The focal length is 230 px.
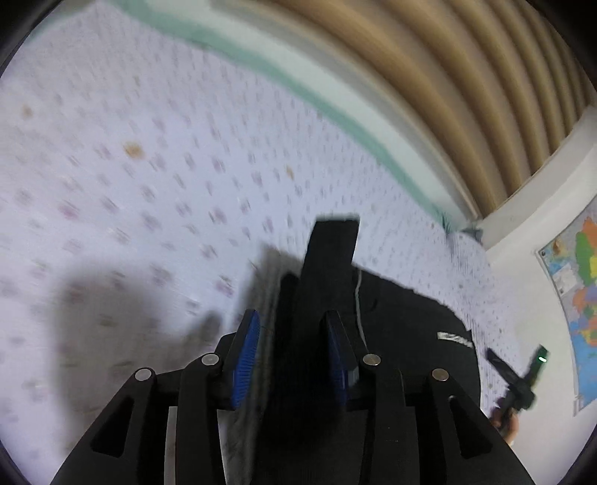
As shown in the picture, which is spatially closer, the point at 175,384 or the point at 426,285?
the point at 175,384

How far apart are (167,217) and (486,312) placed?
3.109ft

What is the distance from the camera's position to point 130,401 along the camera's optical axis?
0.167 ft

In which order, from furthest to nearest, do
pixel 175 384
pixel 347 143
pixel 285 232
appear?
pixel 347 143, pixel 285 232, pixel 175 384

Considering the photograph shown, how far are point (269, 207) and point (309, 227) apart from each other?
6.3 cm

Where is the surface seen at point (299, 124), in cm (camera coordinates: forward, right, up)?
(46.7, 1.4, 29.6)

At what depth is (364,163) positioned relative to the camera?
59.3 cm

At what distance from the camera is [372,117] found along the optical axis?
0.612 metres

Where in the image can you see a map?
(578, 299)

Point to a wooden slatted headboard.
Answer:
(429,75)

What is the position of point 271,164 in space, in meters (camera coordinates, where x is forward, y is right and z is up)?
(0.323, -0.033, 0.132)

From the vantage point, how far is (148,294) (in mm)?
138

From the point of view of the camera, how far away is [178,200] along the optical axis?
7.61 inches

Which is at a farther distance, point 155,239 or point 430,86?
point 430,86

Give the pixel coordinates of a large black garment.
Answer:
(407, 336)

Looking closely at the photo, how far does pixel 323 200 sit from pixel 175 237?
0.824 feet

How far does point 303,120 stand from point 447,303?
2.028 feet

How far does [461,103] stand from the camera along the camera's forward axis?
19.11 inches

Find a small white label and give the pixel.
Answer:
(454, 338)

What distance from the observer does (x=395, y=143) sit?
673 mm

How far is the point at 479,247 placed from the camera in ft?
2.478

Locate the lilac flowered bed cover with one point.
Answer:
(149, 179)
